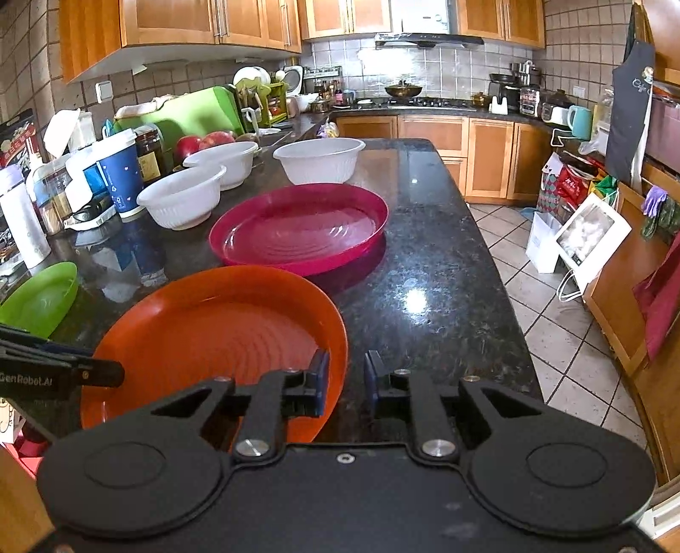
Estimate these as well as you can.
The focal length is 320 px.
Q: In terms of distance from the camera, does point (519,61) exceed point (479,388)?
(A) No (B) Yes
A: (B) Yes
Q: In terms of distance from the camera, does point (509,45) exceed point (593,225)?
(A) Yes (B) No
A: (A) Yes
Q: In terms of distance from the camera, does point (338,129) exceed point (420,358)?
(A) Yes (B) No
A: (A) Yes
